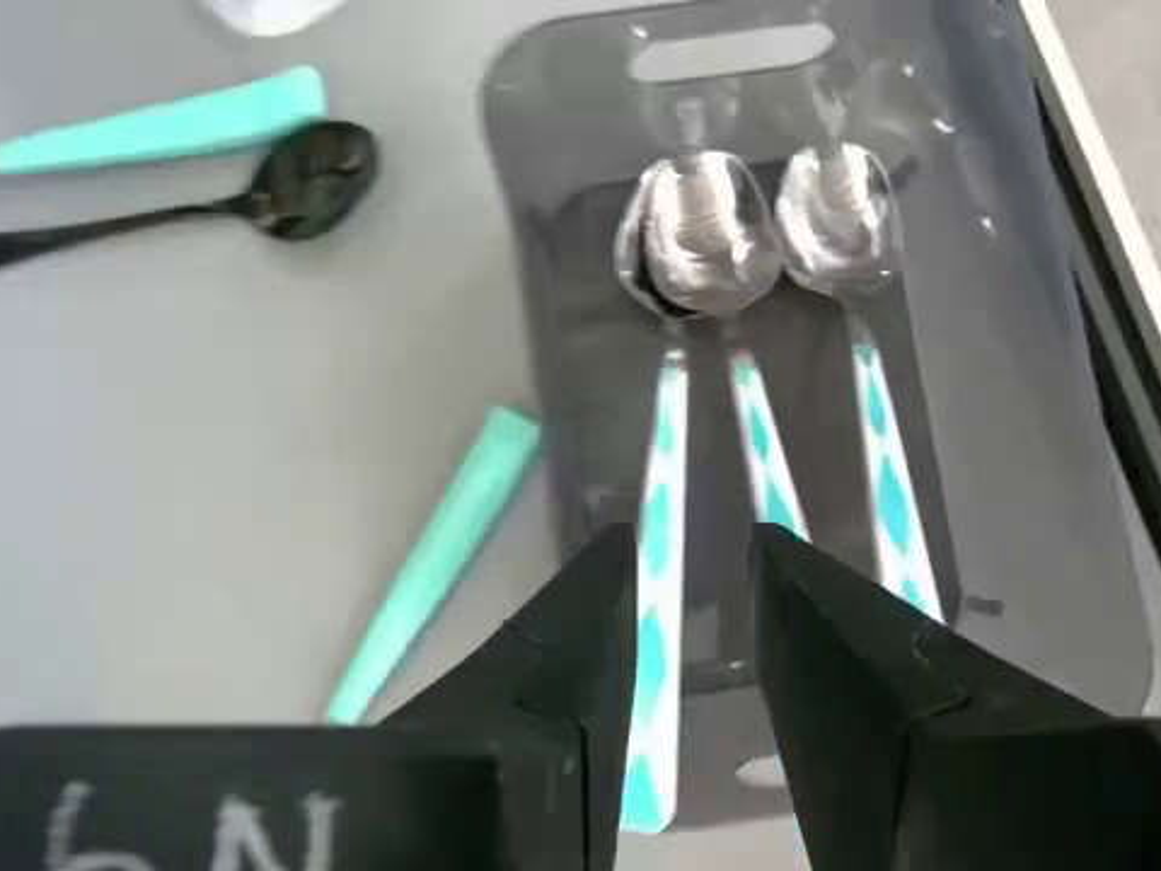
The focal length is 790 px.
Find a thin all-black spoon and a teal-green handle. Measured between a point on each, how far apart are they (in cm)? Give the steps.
Thin all-black spoon: at (318, 170), depth ≈ 25.7 cm
Teal-green handle: at (228, 119), depth ≈ 26.1 cm
Difference across the image ≈ 3.7 cm
Depth difference = 26.1 − 25.7 = 0.4 cm
Total distance = √(difference across the image² + depth difference²) = √(3.7² + 0.4²) = 3.7 cm
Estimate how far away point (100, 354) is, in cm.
26.5
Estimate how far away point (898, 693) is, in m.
0.07
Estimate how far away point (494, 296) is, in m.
0.27
